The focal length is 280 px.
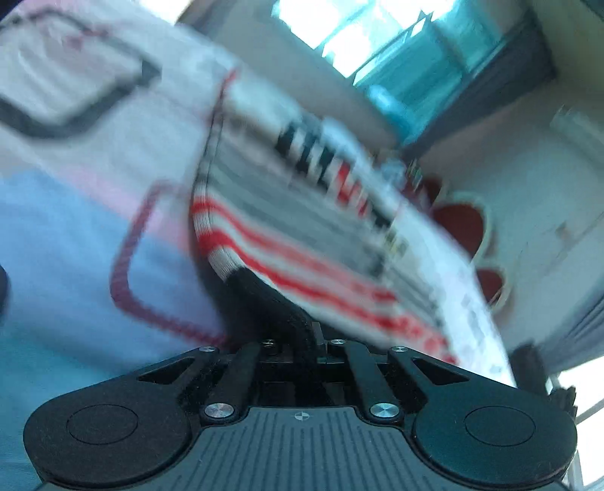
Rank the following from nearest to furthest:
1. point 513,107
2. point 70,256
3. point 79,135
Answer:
point 70,256
point 79,135
point 513,107

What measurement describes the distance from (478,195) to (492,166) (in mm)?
320

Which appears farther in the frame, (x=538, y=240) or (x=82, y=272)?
(x=538, y=240)

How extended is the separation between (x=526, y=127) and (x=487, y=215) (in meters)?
0.979

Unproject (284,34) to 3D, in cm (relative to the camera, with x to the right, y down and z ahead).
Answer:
(-12.7, -153.5, 145.6)

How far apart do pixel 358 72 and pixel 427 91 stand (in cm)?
78.4

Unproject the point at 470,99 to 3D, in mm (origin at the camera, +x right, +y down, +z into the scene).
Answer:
(1394, -1337, 1749)

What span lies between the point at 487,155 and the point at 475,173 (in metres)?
0.220

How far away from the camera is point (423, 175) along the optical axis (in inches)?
94.56

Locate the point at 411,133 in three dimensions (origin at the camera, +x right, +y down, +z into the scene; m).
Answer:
(0.967, -1.135, 2.210)

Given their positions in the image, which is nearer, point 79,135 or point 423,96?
point 79,135

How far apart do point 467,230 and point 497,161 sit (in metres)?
0.720

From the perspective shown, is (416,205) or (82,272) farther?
(416,205)

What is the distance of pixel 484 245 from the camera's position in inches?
68.58

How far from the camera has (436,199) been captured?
2.200 m

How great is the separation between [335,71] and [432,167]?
1246mm

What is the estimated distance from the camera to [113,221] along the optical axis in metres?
0.119

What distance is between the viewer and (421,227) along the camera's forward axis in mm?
703

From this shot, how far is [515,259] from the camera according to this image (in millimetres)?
1528

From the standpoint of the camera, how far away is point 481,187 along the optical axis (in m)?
1.928

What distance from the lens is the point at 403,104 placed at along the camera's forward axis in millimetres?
2225

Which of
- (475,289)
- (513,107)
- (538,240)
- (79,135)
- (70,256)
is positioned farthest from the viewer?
(513,107)

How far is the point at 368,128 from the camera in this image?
210.1cm
